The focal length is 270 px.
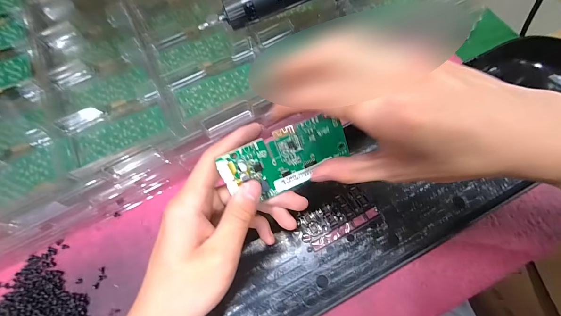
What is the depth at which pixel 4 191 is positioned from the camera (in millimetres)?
279

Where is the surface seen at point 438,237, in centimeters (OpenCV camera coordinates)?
(15.6, 7.8, 27.0)

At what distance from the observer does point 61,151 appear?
0.286 metres

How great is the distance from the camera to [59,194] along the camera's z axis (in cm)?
26.1

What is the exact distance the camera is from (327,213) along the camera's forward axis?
28.6 centimetres

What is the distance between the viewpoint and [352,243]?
10.81 inches

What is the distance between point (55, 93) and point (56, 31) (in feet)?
0.333

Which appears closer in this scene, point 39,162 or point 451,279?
point 451,279

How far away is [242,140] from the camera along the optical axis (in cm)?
20.3

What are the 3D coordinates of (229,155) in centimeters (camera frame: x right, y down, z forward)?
(-3.6, -0.2, 19.3)

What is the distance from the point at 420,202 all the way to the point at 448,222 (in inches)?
1.22

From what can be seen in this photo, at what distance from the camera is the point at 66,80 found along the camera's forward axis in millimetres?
323

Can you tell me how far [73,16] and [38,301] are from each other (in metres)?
0.357

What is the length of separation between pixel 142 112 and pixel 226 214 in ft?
0.670

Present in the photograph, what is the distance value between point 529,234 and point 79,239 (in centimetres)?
46.8

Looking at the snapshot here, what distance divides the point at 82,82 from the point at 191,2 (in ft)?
0.581

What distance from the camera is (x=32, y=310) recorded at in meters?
0.267

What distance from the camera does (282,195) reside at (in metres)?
0.215

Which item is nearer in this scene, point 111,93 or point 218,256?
point 218,256

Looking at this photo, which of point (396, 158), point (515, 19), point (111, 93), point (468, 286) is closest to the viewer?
point (396, 158)

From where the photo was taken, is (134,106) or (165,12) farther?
(165,12)

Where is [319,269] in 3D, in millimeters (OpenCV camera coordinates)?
(39, 109, 268)

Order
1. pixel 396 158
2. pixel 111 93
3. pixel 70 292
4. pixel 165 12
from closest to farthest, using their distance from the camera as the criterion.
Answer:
pixel 396 158 → pixel 70 292 → pixel 111 93 → pixel 165 12
